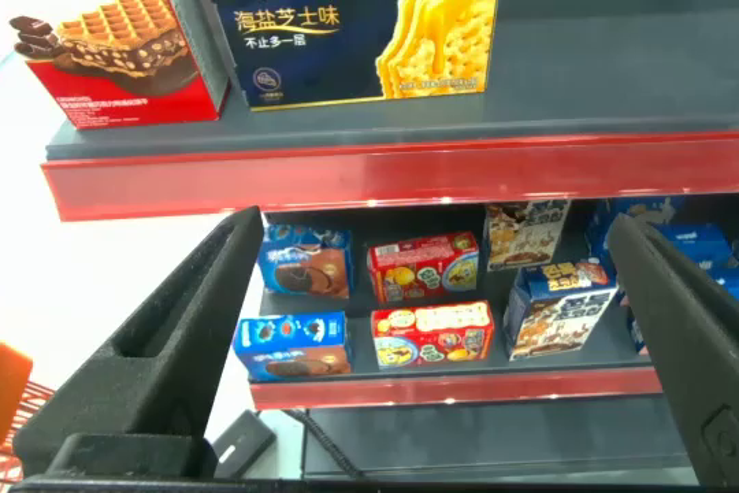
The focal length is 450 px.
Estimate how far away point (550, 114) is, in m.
0.280
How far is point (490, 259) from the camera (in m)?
0.641
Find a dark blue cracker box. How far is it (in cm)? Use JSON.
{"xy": [292, 347], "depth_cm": 51.4}
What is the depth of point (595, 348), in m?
0.581
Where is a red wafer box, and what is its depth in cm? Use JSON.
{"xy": [419, 267], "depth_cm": 59.6}
